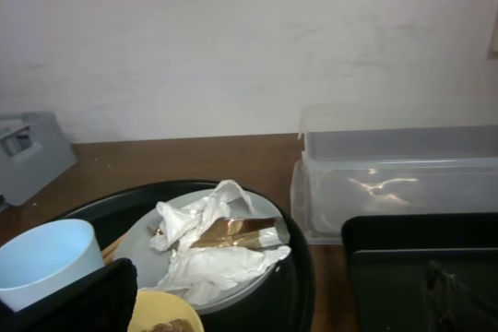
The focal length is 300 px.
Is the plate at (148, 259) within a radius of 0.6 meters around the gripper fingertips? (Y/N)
Y
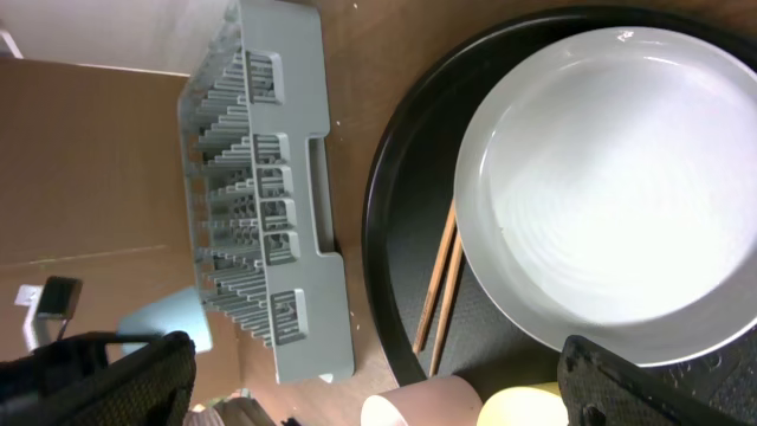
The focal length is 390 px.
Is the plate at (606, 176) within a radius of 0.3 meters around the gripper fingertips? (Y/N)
Y
